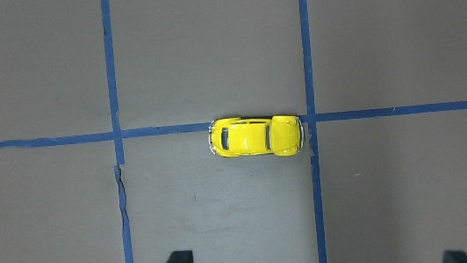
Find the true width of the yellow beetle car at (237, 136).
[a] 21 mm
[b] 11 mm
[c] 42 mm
c
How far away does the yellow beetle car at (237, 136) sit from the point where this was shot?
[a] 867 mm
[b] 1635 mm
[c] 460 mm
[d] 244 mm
c
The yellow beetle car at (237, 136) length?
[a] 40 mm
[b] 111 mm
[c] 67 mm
b
